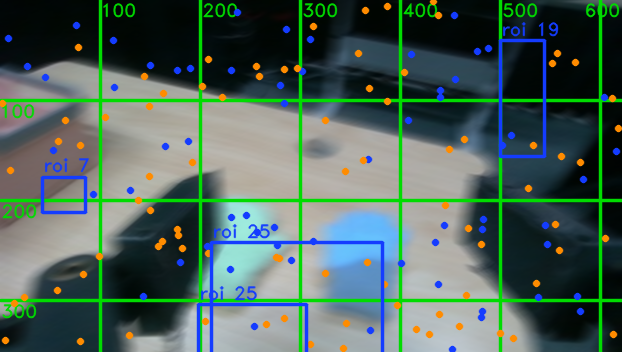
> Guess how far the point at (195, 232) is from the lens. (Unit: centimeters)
7.5 cm
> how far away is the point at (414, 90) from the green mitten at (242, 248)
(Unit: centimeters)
194.1 cm
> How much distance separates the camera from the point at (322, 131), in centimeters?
50.3 cm
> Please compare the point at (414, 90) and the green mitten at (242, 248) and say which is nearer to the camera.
the green mitten at (242, 248)
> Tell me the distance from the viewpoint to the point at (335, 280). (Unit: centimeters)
29.1 cm
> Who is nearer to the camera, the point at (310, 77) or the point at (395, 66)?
the point at (395, 66)
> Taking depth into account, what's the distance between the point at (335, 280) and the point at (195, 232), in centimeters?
23.7 cm
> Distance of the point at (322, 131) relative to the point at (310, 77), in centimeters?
165.3 cm
